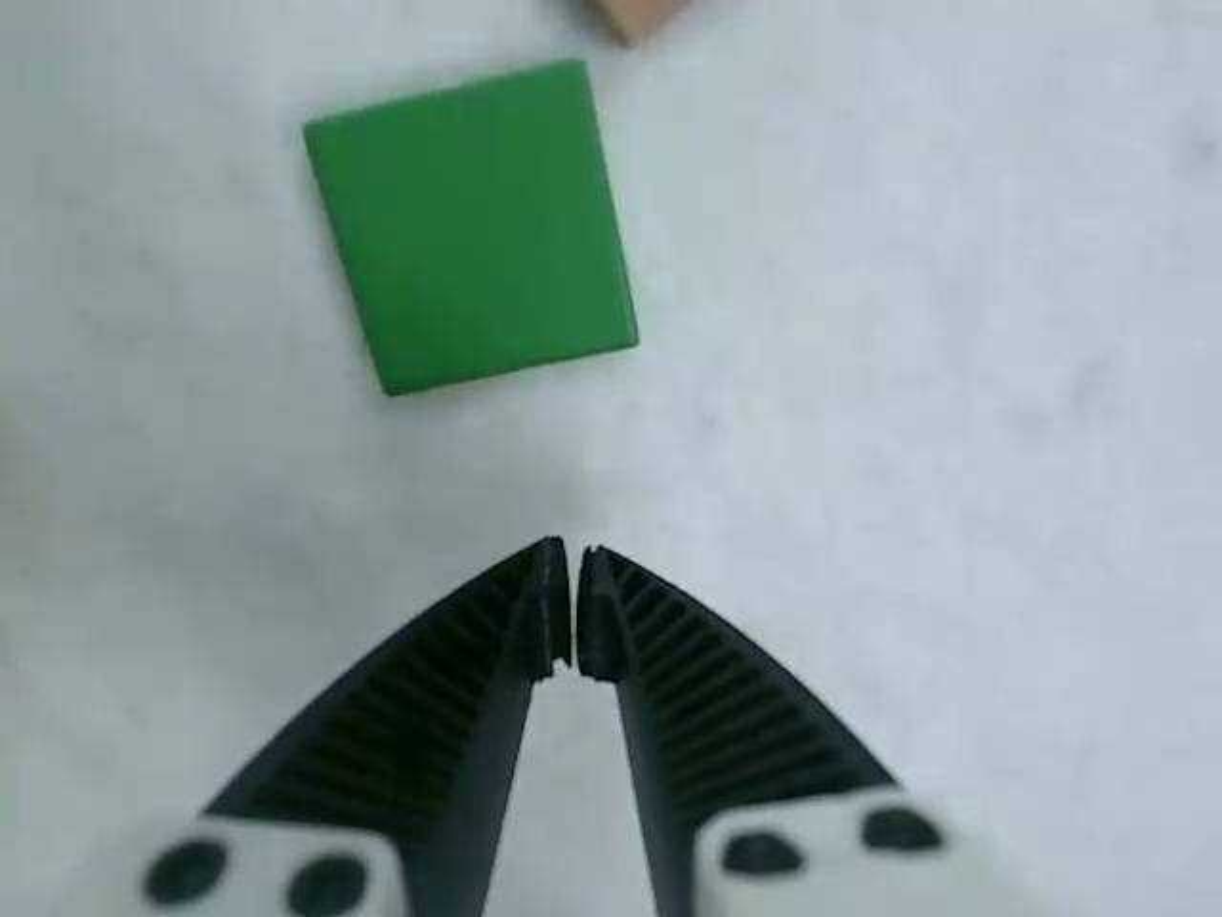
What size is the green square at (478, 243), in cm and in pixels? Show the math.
Physical size ≈ 3.5 cm
Opposite edges: (442, 90), (509, 371)
Size in pixels = √((509 - 442)² + (371 - 90)²) = 289 px
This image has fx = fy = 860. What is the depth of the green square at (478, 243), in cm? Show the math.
Depth = focal length × physical size / size in pixels = 860 × 3.5 / 289 = 10.4 cm
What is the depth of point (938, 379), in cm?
12.5
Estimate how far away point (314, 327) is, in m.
0.122
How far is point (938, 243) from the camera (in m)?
0.119
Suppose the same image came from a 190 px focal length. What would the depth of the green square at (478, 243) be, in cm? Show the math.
Depth = focal length × physical size / size in pixels = 190 × 3.5 / 289 = 2.3 cm
